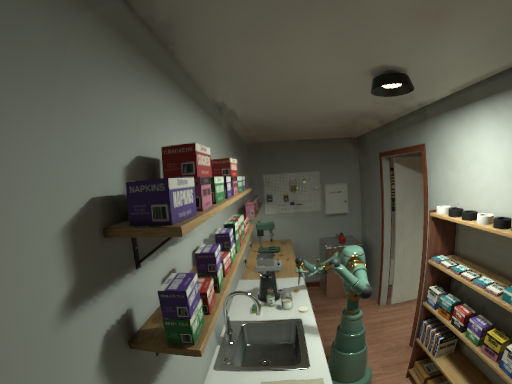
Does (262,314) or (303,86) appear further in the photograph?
(262,314)

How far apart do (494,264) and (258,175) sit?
341.7cm

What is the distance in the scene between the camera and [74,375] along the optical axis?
0.33 meters

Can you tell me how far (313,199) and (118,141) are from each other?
370.3 cm

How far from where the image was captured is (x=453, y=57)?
0.94 m

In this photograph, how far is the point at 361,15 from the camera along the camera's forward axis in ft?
2.40

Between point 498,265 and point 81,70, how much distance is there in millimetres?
2143

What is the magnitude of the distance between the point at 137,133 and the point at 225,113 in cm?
149.1

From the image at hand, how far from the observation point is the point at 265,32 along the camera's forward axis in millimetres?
876

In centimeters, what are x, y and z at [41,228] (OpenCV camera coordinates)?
(-36.3, 6.2, 34.0)

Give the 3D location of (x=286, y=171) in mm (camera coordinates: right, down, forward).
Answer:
(478, -322, 4110)

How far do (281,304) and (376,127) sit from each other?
2502 mm

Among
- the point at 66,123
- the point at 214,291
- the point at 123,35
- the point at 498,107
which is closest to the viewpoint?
the point at 66,123

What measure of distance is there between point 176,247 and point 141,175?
1.178 feet

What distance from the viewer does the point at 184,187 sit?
0.61 meters

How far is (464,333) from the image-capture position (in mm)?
1131

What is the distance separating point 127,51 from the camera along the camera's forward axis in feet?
2.06

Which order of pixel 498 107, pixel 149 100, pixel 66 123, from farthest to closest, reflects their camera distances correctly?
pixel 498 107, pixel 149 100, pixel 66 123

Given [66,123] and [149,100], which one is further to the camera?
[149,100]

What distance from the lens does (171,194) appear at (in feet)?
1.76

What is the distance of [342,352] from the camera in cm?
173.0

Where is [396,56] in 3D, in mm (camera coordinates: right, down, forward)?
(683, -659, 1040)

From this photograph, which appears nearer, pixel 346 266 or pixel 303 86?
pixel 303 86
